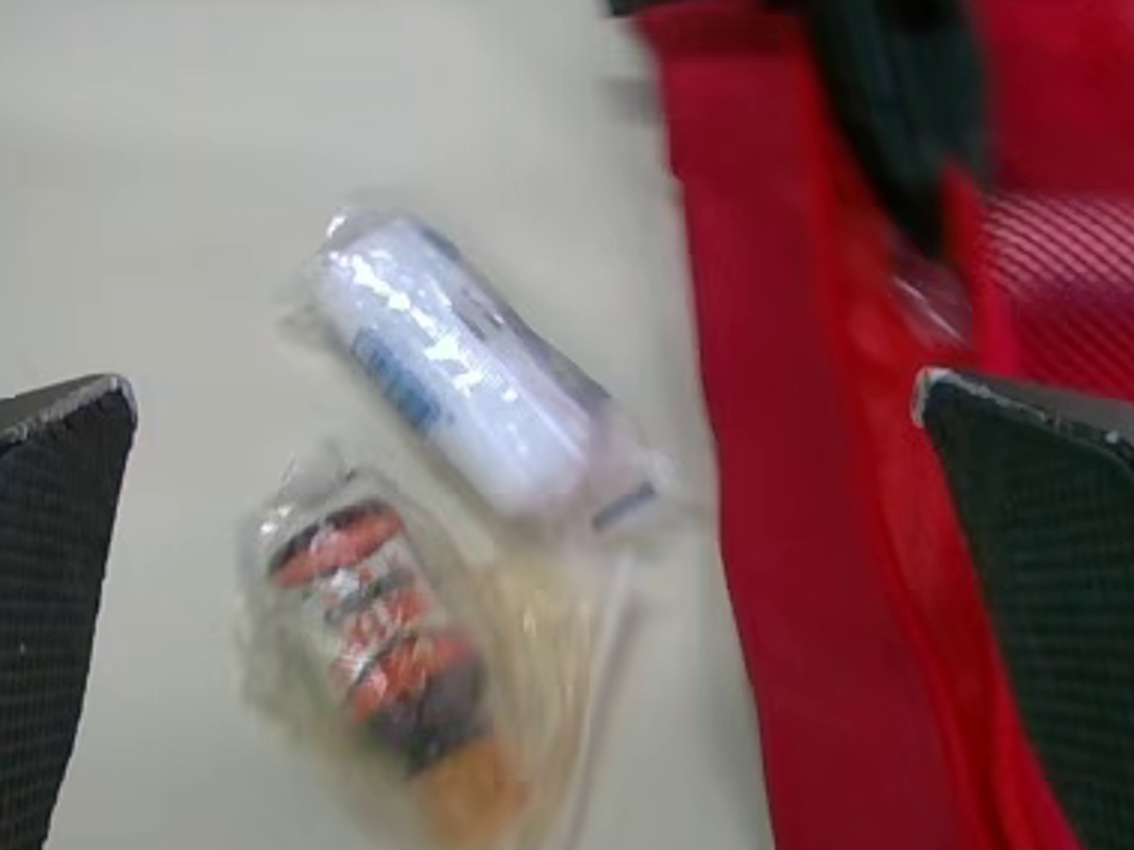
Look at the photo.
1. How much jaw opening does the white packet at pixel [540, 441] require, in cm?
3.1 cm
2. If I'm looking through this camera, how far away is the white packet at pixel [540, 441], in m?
0.232 m
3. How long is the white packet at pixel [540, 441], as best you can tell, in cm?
9.5 cm
